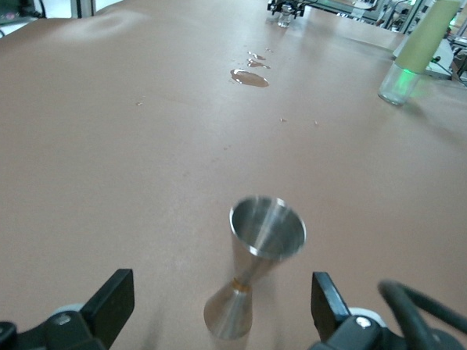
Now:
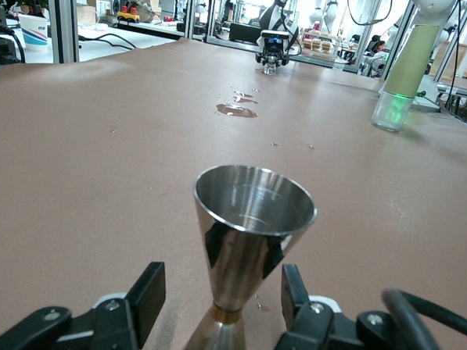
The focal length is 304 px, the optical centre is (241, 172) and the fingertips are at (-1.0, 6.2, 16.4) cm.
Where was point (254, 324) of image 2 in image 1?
[260, 296]
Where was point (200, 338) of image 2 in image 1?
[222, 297]
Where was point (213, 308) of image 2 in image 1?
[233, 282]
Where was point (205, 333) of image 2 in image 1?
[226, 294]
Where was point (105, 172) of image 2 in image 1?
[136, 151]
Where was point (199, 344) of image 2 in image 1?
[222, 300]
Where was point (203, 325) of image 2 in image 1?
[225, 288]
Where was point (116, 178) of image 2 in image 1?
[143, 160]
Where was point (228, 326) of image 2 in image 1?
[242, 293]
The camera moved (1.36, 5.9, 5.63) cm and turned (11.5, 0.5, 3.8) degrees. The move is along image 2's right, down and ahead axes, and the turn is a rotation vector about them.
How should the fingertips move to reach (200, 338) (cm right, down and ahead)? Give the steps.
Match in image 1: (222, 297)
Lens distortion: small
With the camera's turn undone = (222, 297) rotated by (-11.5, -0.5, -3.8) degrees = (228, 377)
Disparity in y = 377 − 338 = 39 px
Pixels from centre = 377 − 172 = 205 px
Depth = (focal length × move down − pixels from centre × move ahead) / disparity = (304 × 5.9 − 205 × 5.63) / 39 = (1793.6 − 1154.15) / 39 = 639.45 / 39 = 16.4 cm
Right of the camera = (x − centre x) × depth / focal length = (200 − 241) × 16.4 / 304 = -2.2 cm
Down from the camera = (y − centre y) × depth / focal length = (338 − 172) × 16.4 / 304 = 9.0 cm
Offset = (right, down, depth) − fingertips = (-2.2, 9.0, 16.4) − (-1.0, 6.2, 16.4) = (-1.2, 2.8, 0.0) cm
Between the fingers? no
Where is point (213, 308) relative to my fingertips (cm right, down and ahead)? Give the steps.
Match in image 1: (233, 282)
Lens distortion: small
With the camera's turn undone = (233, 282) rotated by (-11.5, -0.5, -3.8) degrees = (240, 358)
Disparity in y = 358 − 308 = 50 px
Pixels from centre = 358 − 172 = 186 px
Depth = (focal length × move down − pixels from centre × move ahead) / disparity = (304 × 5.9 − 186 × 5.63) / 50 = (1793.6 − 1047.18) / 50 = 746.42 / 50 = 14.9 cm
Right of the camera = (x − centre x) × depth / focal length = (213 − 241) × 14.9 / 304 = -1.4 cm
Down from the camera = (y − centre y) × depth / focal length = (308 − 172) × 14.9 / 304 = 6.7 cm
Offset = (right, down, depth) − fingertips = (-1.4, 6.7, 14.9) − (-1.0, 6.2, 16.4) = (-0.4, 0.5, -1.5) cm
Between the fingers? yes
